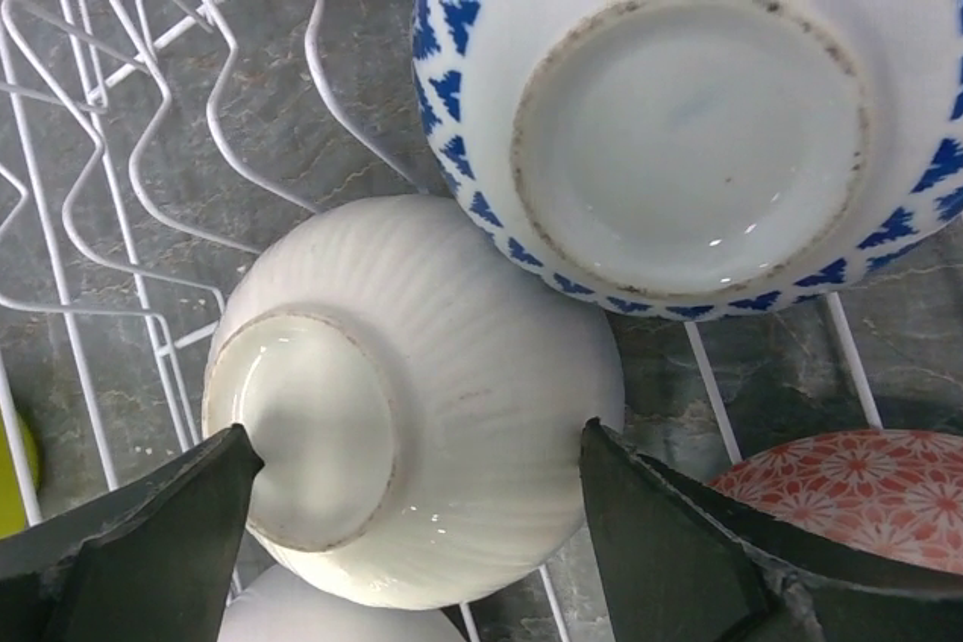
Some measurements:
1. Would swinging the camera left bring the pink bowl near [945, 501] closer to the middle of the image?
no
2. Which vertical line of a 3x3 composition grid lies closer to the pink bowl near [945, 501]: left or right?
right
